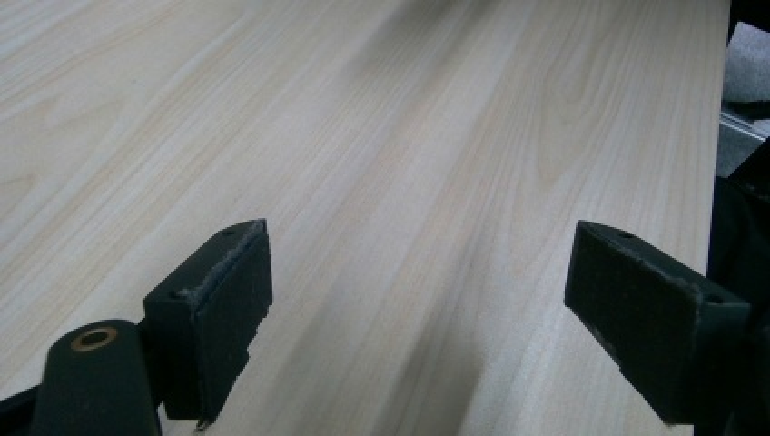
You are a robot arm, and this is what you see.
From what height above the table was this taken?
5.1 inches

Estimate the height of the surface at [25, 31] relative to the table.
0.0 inches

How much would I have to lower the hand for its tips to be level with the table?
1.1 inches

